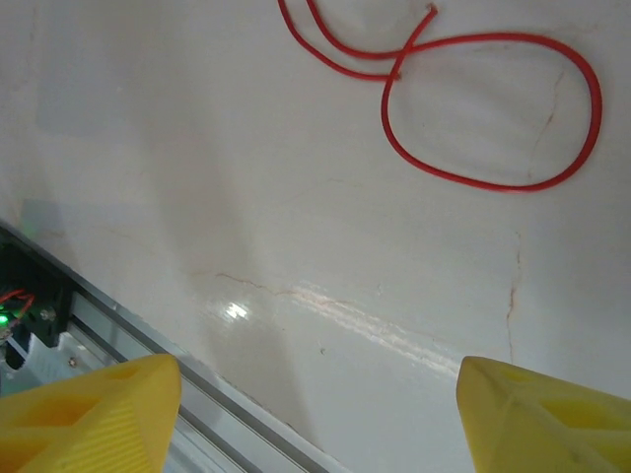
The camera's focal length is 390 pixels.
Who's closer to the camera, the spot at pixel (310, 73) or the spot at pixel (599, 182)? Reply in plain English.
Between the spot at pixel (310, 73) and the spot at pixel (599, 182), the one more in the foreground is the spot at pixel (599, 182).

The spot at pixel (391, 57) closer than 10 centimetres to the lens? Write 1 for yes and 0 for no.
0

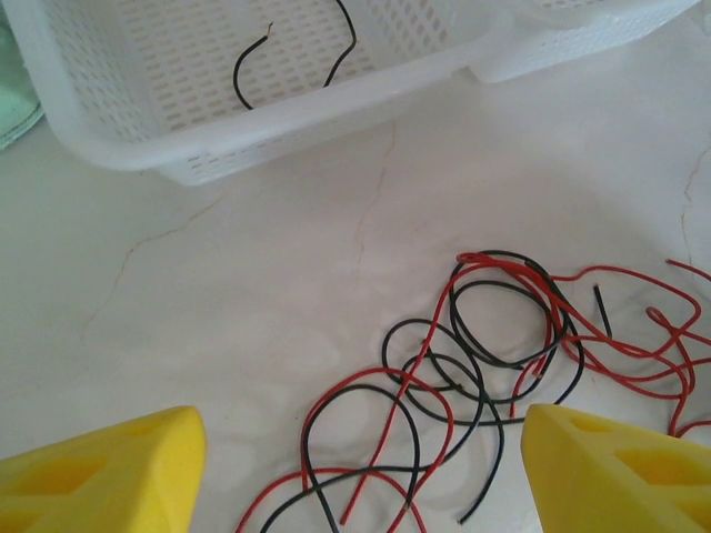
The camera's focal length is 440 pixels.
Who's closer to the camera, the spot at pixel (587, 144) or the spot at pixel (128, 312)? Reply in plain English.
Between the spot at pixel (587, 144) and the spot at pixel (128, 312), the one more in the foreground is the spot at pixel (128, 312).

The spot at pixel (503, 277) closer than 10 centimetres to the lens? Write 1 for yes and 0 for no.
0

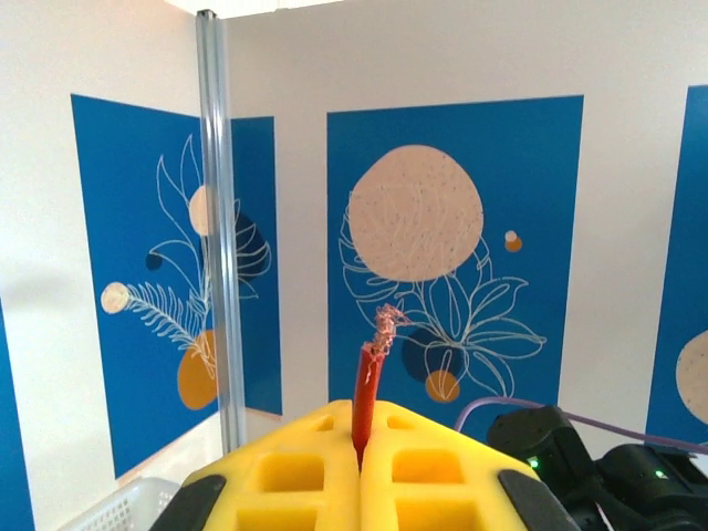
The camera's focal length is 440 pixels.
Who's closer to the camera, the spot at pixel (377, 438) or the spot at pixel (626, 345)? Reply in plain English.
Between the spot at pixel (377, 438) and the spot at pixel (626, 345), the one more in the foreground is the spot at pixel (377, 438).

The spot at pixel (29, 340) closer than 45 centimetres to the lens? Write 1 for yes and 0 for no.
0

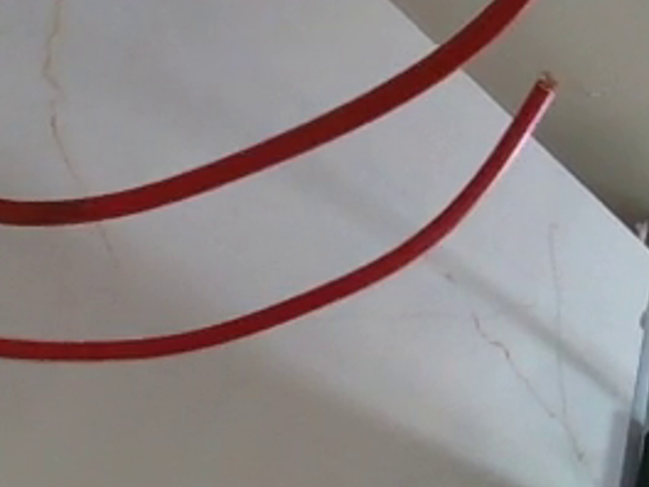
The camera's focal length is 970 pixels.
Who's closer to the camera, the spot at pixel (217, 293) or the spot at pixel (456, 352)? Reply in plain English.
Between the spot at pixel (217, 293) and the spot at pixel (456, 352), the one more in the foreground is the spot at pixel (217, 293).

The spot at pixel (1, 1) closer than 60 centimetres to the lens? Write 1 for yes and 0 for no.
1

